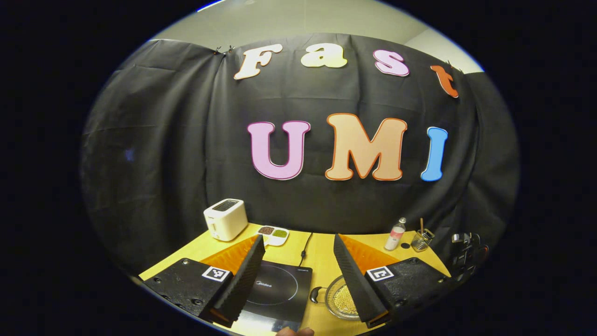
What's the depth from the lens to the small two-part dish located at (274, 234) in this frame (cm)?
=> about 64.6 centimetres
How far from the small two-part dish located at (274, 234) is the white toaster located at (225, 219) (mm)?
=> about 244 millimetres
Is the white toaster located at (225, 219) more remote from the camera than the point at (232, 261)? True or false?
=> true
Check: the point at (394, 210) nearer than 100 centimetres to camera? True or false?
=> true
